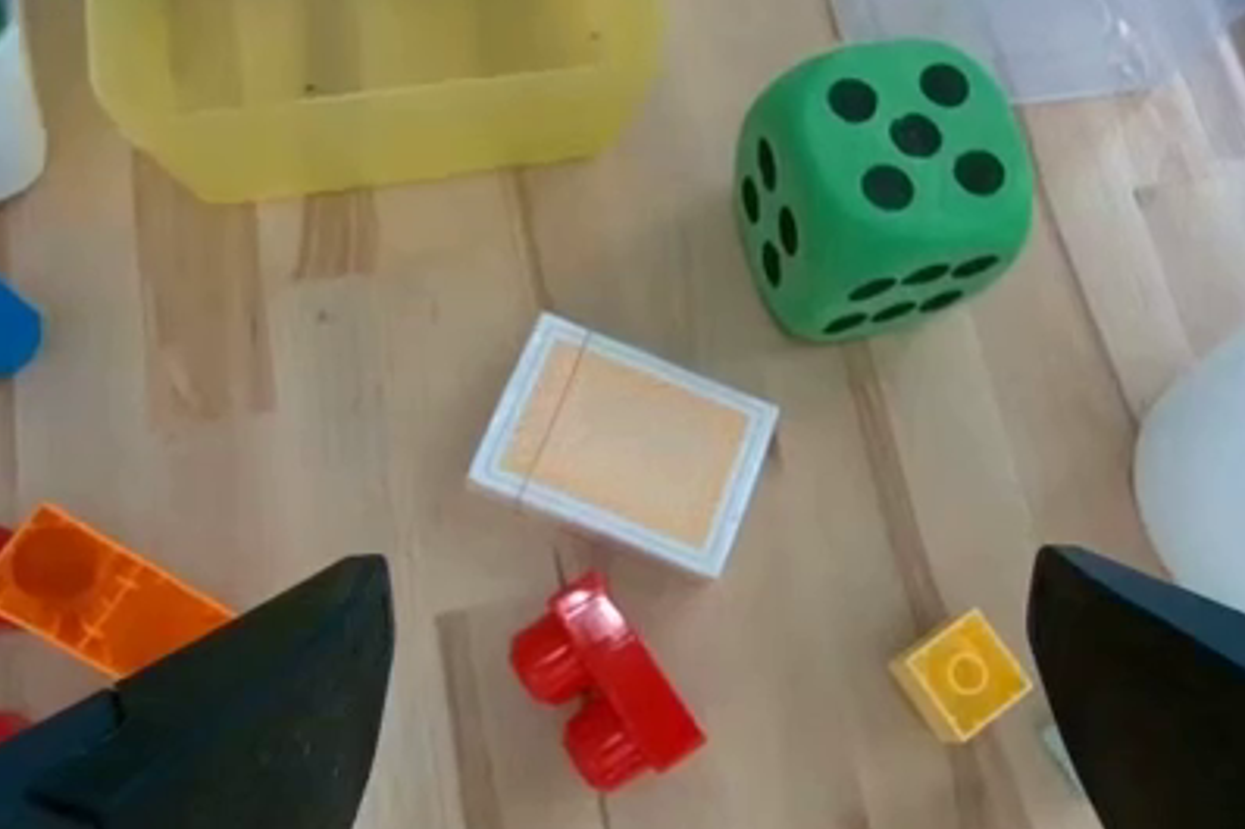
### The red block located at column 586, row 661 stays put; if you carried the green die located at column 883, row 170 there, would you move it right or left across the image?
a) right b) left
b)

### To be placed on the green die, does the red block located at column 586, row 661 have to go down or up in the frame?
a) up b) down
a)

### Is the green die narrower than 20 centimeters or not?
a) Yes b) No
a)

